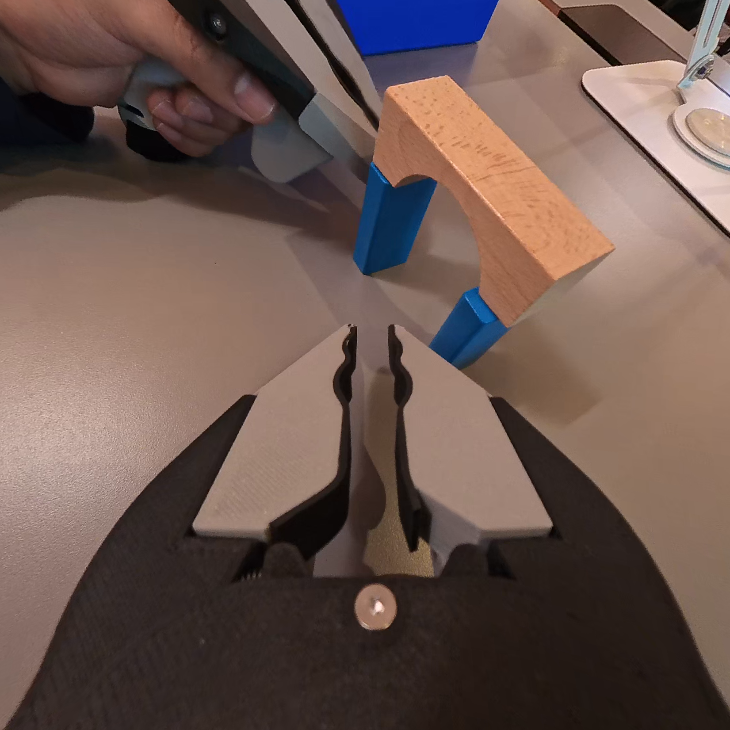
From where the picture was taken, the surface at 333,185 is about 226 mm away.
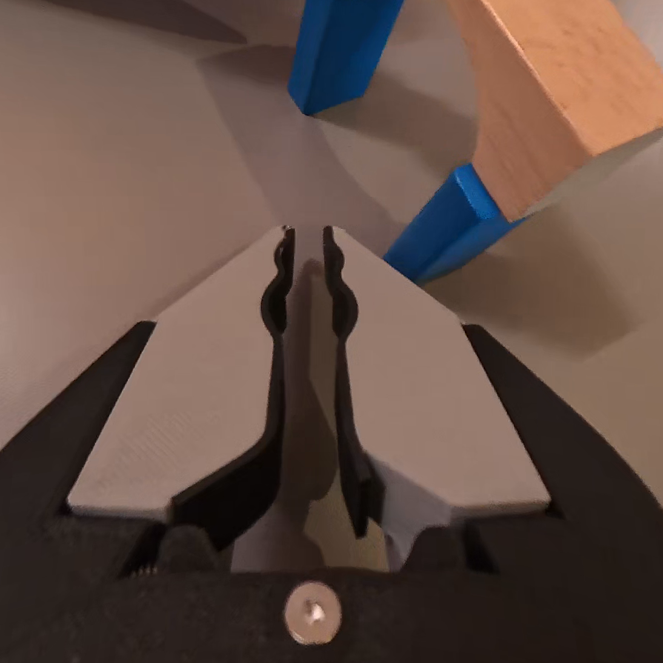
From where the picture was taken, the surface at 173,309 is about 98 mm away.
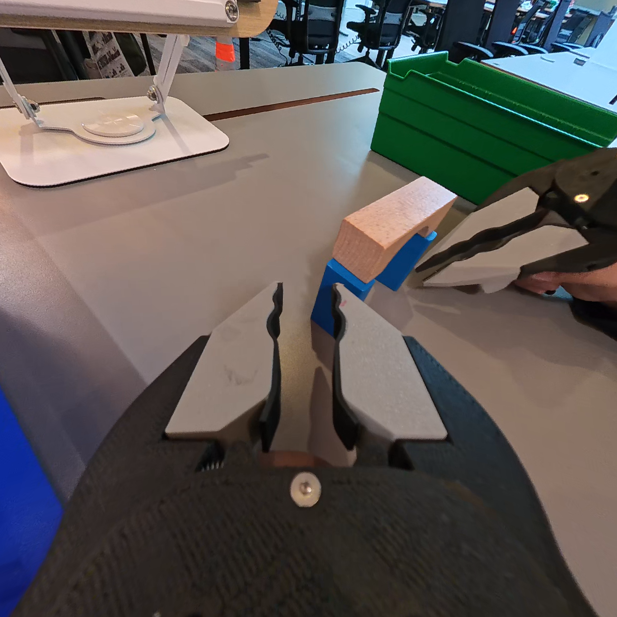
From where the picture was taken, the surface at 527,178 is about 207 mm away.
